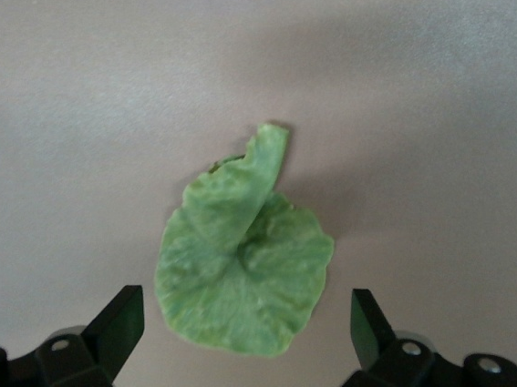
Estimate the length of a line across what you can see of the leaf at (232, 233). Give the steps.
Actual size ≈ 9.9 cm
Endpoints: (170, 217), (330, 258)
Size in pixels = √((330 - 170)² + (258 - 217)²) = 165 px
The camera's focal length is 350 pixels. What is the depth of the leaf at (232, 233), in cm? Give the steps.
Distance = focal length · actual size / size in pixels = 350 · 9.9 / 165 = 21.0 cm
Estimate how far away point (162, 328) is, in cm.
23.4
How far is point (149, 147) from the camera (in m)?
0.20
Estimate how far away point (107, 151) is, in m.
0.20
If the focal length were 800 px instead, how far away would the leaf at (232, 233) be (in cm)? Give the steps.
Distance = focal length · actual size / size in pixels = 800 · 9.9 / 165 = 48.0 cm
